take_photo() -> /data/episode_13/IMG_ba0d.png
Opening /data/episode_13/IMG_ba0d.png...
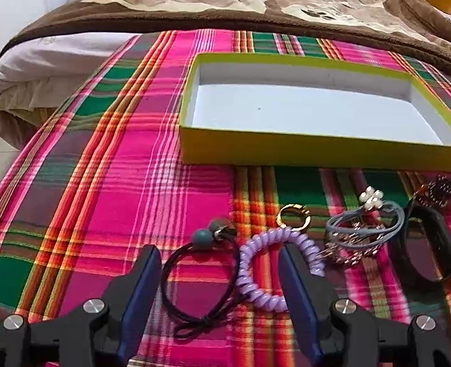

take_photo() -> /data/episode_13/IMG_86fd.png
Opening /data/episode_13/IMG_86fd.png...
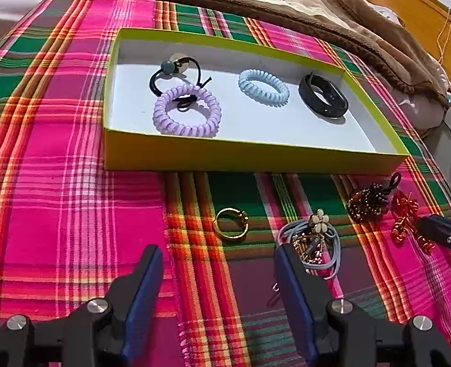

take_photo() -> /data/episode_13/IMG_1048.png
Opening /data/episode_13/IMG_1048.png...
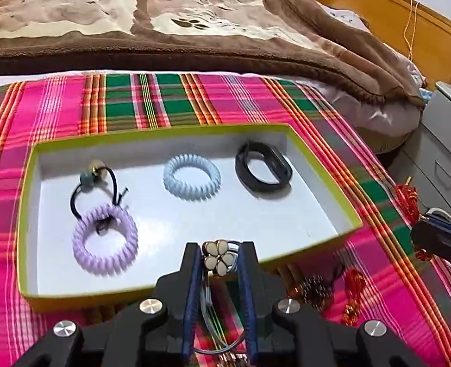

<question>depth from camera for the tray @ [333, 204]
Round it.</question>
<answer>about 0.28 meters</answer>
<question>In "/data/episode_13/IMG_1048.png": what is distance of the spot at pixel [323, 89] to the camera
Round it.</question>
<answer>about 0.66 meters</answer>
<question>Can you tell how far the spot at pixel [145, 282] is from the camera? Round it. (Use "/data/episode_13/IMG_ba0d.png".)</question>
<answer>about 0.09 meters</answer>
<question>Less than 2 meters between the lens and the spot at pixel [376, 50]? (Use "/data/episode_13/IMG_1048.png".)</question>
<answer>yes</answer>
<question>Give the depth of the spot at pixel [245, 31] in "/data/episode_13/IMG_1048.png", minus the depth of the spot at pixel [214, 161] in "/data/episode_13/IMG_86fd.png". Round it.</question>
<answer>0.74 meters</answer>
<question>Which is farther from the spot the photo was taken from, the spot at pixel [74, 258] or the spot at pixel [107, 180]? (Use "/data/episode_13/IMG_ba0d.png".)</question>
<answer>the spot at pixel [107, 180]</answer>
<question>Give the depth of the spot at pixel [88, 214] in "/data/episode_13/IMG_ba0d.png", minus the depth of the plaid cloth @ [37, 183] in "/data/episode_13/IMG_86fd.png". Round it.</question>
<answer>0.03 meters</answer>
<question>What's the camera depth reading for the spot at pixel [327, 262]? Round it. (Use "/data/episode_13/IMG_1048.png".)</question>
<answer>about 0.25 meters</answer>
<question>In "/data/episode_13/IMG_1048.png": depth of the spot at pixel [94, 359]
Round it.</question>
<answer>about 0.06 meters</answer>
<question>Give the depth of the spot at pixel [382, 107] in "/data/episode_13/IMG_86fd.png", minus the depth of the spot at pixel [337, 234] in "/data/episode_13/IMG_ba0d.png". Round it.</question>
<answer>0.21 meters</answer>
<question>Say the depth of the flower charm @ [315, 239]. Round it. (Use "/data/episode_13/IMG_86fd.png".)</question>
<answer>about 0.18 meters</answer>
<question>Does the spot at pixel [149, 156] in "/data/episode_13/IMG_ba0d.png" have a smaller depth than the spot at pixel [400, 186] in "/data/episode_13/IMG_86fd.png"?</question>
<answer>yes</answer>
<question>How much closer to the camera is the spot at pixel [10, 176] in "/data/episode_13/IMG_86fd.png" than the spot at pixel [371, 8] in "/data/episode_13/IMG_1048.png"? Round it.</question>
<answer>1.12 meters</answer>
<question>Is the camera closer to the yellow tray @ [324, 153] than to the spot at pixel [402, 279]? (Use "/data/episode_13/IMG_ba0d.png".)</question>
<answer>no</answer>
